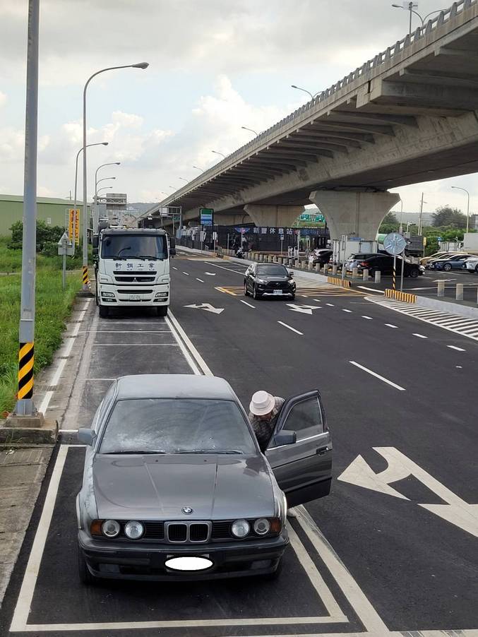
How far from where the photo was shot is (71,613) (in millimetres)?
5535

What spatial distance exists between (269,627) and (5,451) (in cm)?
547

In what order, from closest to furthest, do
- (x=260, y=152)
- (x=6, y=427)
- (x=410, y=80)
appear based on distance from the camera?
(x=6, y=427)
(x=410, y=80)
(x=260, y=152)

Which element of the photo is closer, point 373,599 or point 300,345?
point 373,599

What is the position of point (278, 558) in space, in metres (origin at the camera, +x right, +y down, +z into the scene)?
(0.31, 1.89, 5.87)

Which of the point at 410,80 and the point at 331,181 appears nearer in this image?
the point at 410,80

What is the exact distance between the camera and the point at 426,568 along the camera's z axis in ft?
21.4

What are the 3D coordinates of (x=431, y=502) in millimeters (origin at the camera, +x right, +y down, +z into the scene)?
(2162, 2063, 8375)

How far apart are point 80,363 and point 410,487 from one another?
9.93 meters

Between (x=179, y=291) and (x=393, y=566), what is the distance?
32057 mm

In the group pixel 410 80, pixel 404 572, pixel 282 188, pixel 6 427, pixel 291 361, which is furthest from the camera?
pixel 282 188

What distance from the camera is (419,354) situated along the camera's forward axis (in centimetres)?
1970

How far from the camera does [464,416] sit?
41.8 ft

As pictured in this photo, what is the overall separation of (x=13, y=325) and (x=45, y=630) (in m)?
17.3

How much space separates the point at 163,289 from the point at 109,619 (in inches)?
795

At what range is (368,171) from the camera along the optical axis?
48938 mm

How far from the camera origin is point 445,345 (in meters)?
21.7

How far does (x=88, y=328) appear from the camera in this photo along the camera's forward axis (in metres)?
23.3

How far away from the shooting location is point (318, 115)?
134 ft

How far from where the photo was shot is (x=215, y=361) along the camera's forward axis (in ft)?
56.8

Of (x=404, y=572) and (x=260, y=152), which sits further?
(x=260, y=152)

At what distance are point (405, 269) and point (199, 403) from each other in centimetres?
4558

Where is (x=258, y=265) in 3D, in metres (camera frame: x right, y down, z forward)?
(0.94, -2.49, 35.41)
